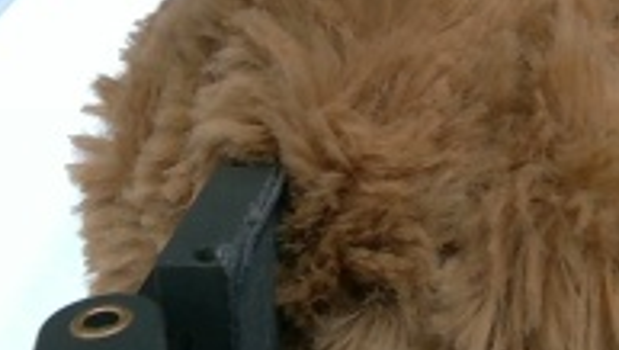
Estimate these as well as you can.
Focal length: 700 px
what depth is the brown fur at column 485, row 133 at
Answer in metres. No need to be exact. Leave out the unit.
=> 0.08
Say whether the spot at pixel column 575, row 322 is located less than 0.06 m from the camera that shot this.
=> no
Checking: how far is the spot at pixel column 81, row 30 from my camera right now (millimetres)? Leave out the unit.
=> 288
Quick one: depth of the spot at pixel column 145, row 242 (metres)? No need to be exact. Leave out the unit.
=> 0.10
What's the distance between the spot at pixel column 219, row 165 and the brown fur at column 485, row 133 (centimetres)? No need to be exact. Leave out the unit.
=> 3
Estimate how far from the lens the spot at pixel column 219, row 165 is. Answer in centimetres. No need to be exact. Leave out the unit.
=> 9
